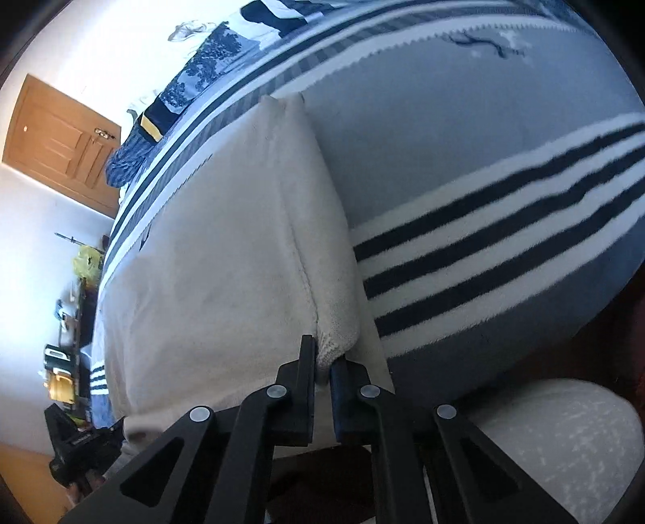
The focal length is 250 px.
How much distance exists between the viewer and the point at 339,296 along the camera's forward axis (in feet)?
0.394

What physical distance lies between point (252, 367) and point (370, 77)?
1.001 ft

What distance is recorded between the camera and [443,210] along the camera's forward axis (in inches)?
5.36

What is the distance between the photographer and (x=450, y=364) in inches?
4.44

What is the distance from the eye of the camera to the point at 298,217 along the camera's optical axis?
0.150m

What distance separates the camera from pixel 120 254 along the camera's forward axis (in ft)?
1.658

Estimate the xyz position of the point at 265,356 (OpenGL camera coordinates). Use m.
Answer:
(-0.033, -0.050, -0.150)

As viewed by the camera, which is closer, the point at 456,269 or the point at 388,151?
the point at 456,269

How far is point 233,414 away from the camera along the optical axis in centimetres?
6.8

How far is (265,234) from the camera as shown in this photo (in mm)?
170

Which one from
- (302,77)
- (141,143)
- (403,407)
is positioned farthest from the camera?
(141,143)

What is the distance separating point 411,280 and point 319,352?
0.070 metres

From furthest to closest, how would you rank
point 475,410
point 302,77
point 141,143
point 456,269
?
point 141,143 → point 302,77 → point 456,269 → point 475,410

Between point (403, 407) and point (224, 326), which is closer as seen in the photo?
point (403, 407)

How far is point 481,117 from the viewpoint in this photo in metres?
0.133

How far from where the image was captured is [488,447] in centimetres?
4.5

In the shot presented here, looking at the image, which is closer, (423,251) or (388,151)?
(423,251)

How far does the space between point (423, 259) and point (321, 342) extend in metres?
0.077

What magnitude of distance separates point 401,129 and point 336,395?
0.635 ft

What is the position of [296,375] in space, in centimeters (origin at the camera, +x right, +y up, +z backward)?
(-0.8, -3.7, -8.8)

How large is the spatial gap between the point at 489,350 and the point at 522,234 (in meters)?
0.070

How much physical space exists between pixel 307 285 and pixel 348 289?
0.022 meters

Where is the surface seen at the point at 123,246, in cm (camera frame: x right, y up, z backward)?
(-50.2, 7.9, -49.6)
